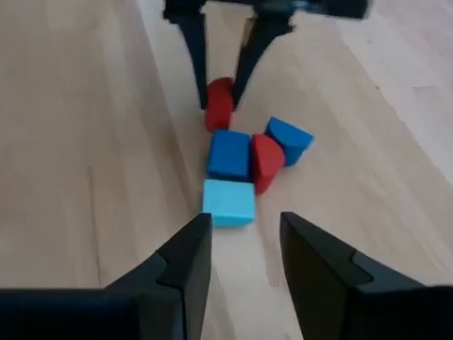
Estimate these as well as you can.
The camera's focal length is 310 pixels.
i need the depth for the red block at 266,150
I need it in inches. Digits only. 9.0
i need the depth for the blue block at 228,196
I need it in inches. Digits only. 8.5
In order to align with the red block at 266,150, should the arm translate left or right? right
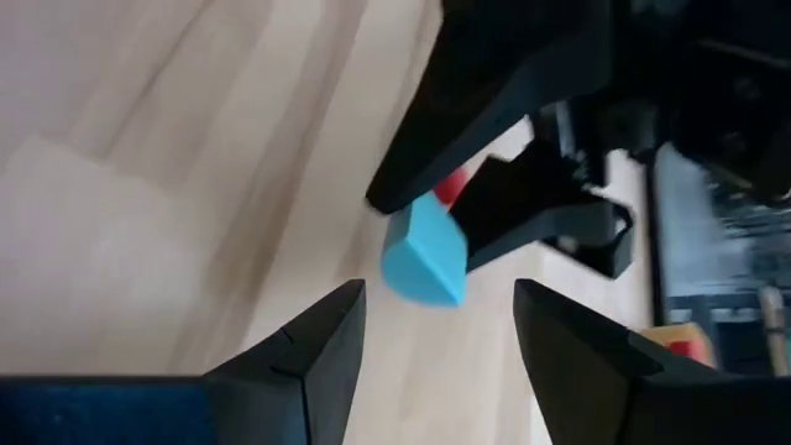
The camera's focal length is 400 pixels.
i need the depth for the blue rounded wooden block
I need it in inches. Digits only. 4.7
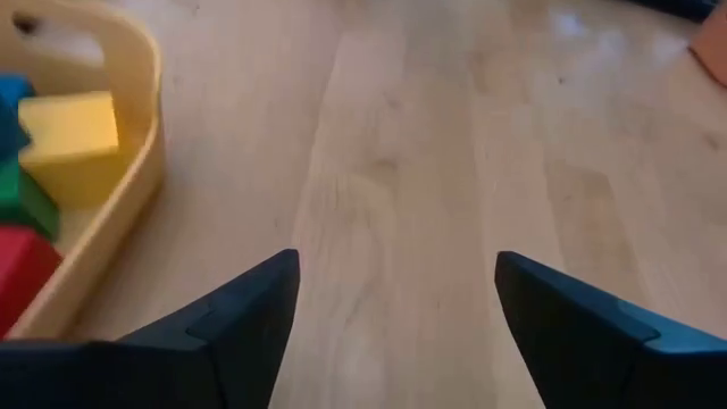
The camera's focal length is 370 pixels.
i need the depth for the red block
I need it in inches. Digits only. 4.4
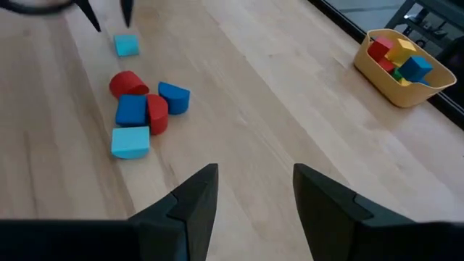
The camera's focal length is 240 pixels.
i need the depth for the red block at 156,102
I need it in inches. Digits only. 10.4
